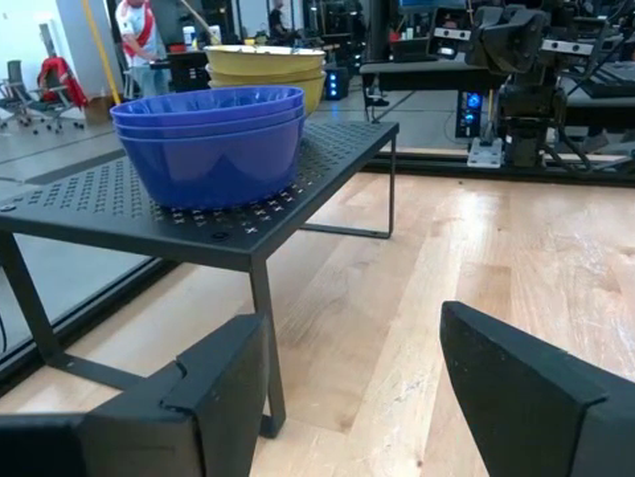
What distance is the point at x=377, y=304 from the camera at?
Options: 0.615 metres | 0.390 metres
0.390 metres
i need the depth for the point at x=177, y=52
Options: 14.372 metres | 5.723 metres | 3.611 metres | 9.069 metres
3.611 metres
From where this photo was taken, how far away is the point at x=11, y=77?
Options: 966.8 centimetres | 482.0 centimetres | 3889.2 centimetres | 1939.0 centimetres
482.0 centimetres
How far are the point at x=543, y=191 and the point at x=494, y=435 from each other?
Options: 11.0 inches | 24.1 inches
24.1 inches
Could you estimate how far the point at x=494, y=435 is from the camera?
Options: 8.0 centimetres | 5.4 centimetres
8.0 centimetres
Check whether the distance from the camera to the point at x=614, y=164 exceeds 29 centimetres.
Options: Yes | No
Yes
